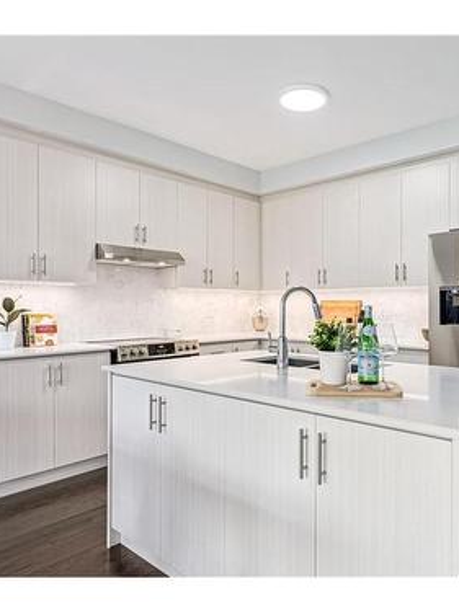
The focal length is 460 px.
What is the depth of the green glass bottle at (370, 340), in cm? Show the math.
Edges: (367, 305), (369, 385)
Actual size ≈ 29.2 cm
Apparent size = √((369 − 367)² + (385 − 305)²) = 80 px
Depth = focal length × actual size / apparent size = 460 × 29.2 / 80 = 167.9 cm
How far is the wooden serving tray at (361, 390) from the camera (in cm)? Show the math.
Edges: (308, 390), (402, 390)
Actual size ≈ 32.7 cm
Apparent size = 402 − 308 = 94 px
Depth = focal length × actual size / apparent size = 460 × 32.7 / 94 = 160.0 cm
